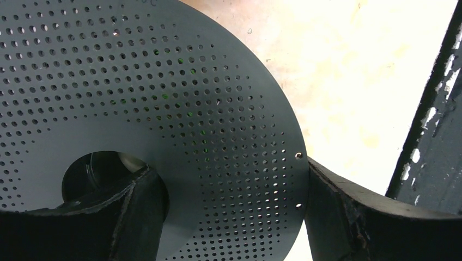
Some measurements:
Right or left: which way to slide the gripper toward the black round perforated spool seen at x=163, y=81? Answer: Left.
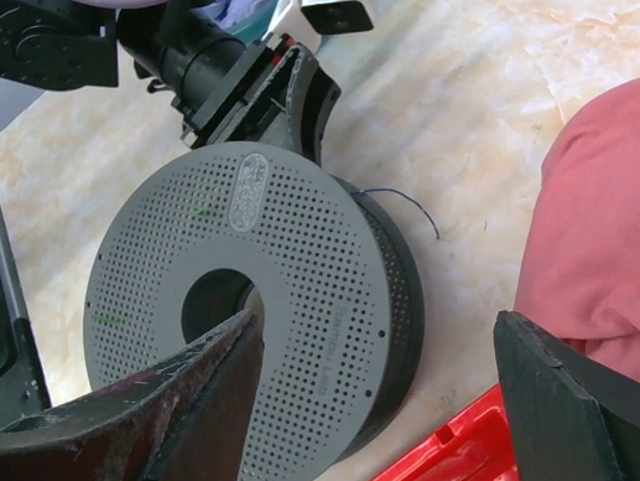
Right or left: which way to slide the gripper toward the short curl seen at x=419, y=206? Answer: Right.
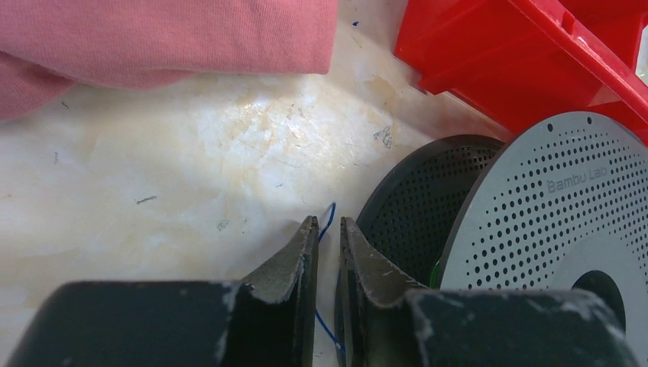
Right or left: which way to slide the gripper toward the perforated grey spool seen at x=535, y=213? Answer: Right.
